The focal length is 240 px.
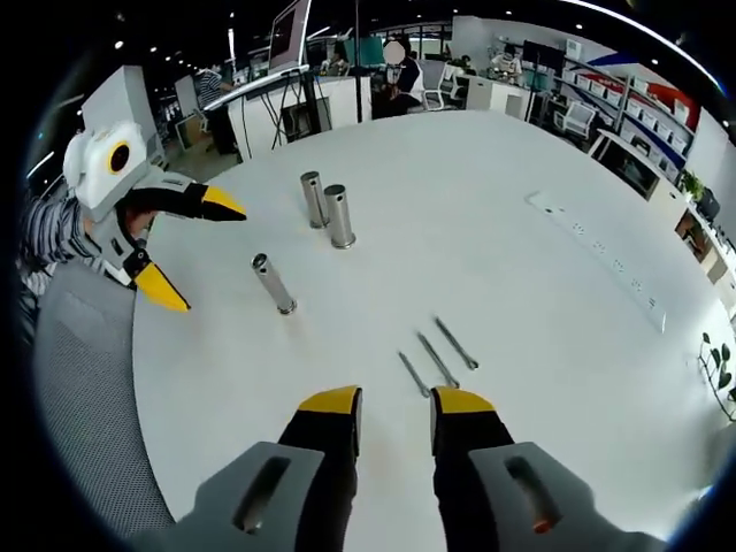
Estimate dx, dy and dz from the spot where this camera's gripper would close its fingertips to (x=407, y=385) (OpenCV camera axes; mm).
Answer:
(14, 12, 36)

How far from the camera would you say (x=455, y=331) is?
186 millimetres

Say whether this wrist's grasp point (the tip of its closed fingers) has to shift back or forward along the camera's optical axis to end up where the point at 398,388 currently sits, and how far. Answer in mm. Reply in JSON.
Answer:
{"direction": "forward", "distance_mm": 36}

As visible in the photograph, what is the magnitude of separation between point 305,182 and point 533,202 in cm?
31.2

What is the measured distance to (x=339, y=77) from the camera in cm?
159.9

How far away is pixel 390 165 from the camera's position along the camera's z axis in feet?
1.182

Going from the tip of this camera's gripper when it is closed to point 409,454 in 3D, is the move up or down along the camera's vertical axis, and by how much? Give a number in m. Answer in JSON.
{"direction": "down", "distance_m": 0.053}

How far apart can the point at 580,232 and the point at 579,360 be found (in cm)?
20.9

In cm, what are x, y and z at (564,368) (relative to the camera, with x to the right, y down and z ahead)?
(15.7, 7.5, 15.7)

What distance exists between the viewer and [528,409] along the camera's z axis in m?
0.142

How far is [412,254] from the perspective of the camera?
0.238m

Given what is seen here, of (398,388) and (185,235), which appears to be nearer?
(398,388)

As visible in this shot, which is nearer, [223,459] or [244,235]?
[223,459]

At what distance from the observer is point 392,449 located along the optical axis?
0.134 meters

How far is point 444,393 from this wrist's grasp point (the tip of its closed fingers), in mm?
41

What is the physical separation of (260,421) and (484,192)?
371mm

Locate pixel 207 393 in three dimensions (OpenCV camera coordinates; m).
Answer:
(-0.148, 0.095, 0.150)

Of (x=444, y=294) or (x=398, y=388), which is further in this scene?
(x=444, y=294)

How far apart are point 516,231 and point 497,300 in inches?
4.44

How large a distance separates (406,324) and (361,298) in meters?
0.045

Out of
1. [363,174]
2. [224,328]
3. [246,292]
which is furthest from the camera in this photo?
[363,174]

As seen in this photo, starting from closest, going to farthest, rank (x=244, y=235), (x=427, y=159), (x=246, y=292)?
(x=246, y=292), (x=244, y=235), (x=427, y=159)

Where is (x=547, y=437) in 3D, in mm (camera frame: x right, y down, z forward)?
(126, 119, 125)

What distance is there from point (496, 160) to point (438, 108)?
7.636 feet

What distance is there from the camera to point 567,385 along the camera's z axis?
0.147 m

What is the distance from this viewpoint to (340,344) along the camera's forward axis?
0.182 m

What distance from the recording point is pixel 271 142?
1625 mm
